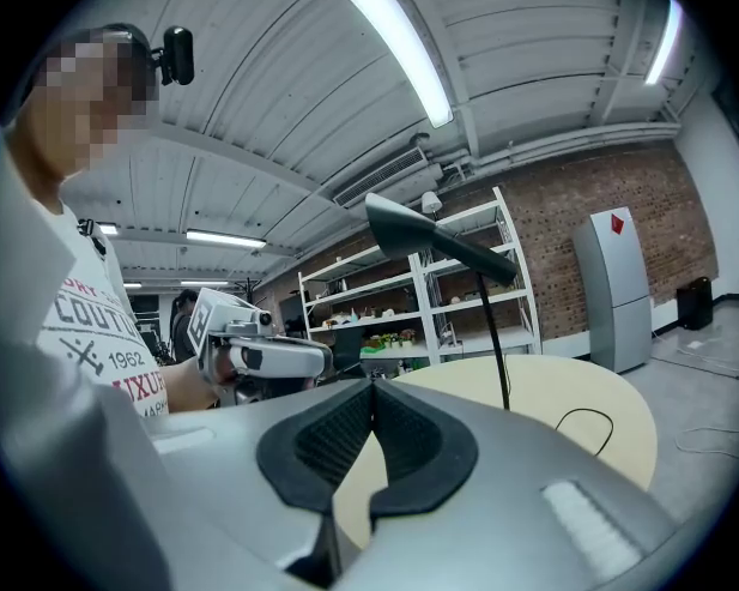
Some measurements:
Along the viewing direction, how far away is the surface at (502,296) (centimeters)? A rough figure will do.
133 centimeters.
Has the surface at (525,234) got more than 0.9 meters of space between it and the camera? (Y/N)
Y.
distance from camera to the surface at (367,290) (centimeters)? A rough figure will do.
231 centimeters.
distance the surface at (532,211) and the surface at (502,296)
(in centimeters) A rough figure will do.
127 centimeters.
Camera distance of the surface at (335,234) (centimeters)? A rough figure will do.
318 centimeters.
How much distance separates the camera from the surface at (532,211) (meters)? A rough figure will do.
1.55 meters.
